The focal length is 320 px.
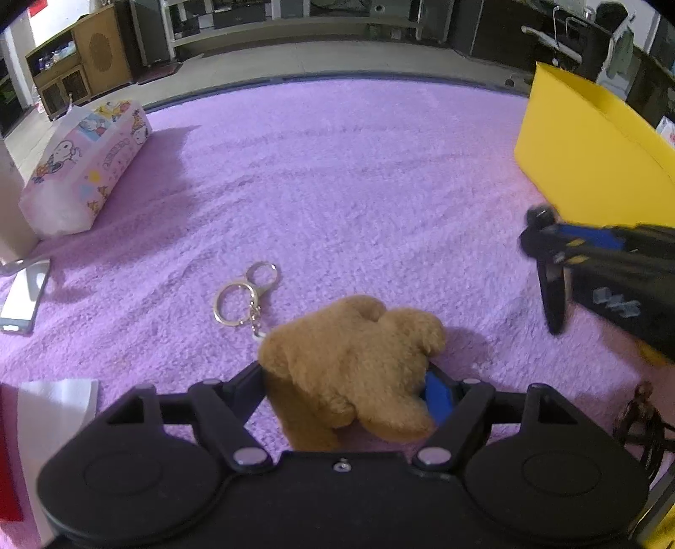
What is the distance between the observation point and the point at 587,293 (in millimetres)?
137

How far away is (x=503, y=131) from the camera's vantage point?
1.040 ft

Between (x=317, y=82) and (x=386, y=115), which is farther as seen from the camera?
(x=317, y=82)

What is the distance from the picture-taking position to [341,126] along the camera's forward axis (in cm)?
28.6

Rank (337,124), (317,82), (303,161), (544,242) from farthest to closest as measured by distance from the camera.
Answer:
(317,82) → (337,124) → (303,161) → (544,242)

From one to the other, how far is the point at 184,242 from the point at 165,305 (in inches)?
2.01

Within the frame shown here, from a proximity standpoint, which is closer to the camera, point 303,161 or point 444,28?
point 303,161

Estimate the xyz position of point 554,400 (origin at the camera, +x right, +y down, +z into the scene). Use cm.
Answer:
(6.6, 3.4, 7.7)

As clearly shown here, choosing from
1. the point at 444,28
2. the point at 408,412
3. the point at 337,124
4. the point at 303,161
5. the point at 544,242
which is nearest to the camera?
the point at 408,412

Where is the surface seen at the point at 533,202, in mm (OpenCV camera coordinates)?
(177, -81, 245)

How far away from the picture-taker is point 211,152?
25.8cm

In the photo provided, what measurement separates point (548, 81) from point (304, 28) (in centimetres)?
213.1

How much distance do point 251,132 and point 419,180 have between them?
0.172 metres

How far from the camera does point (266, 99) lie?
321 mm

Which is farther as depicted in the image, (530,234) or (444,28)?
(444,28)

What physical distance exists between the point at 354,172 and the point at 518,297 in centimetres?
16.0

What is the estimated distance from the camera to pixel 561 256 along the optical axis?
14.2 cm

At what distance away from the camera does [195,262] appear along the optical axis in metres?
0.193

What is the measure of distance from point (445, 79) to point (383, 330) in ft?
1.516

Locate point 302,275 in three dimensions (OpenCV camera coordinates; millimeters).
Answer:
(-25, -9, 191)

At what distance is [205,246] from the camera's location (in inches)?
7.85

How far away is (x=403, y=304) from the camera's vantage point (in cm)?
18.3

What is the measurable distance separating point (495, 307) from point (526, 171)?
176 mm
